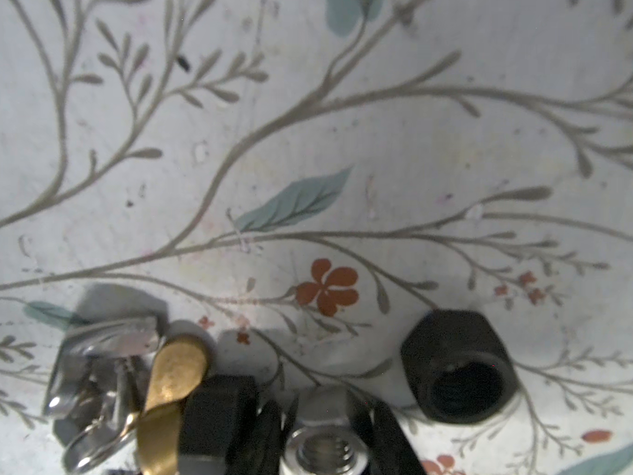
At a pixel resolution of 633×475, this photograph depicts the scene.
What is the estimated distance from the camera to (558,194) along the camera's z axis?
0.221 ft

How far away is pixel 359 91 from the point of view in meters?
0.063

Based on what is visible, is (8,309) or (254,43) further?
(8,309)

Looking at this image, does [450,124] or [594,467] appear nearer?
[450,124]

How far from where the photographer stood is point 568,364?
0.271 ft

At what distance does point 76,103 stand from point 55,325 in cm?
5.9

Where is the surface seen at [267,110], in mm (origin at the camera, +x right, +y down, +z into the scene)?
(-10, -25, 66)

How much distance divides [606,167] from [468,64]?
3.7 cm

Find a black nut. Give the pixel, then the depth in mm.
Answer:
(218,422), 77 mm

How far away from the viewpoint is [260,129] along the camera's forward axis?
67 millimetres

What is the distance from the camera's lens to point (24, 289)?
8.6 cm

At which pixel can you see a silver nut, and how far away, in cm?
(325, 450), 8.6 cm

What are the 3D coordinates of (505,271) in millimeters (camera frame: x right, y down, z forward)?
(46, 8, 75)

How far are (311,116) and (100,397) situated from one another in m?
0.086

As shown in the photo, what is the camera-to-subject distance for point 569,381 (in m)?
0.085

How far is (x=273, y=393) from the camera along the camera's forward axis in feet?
0.305

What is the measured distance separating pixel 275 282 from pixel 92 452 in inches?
2.59

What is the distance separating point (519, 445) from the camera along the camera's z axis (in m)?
0.094
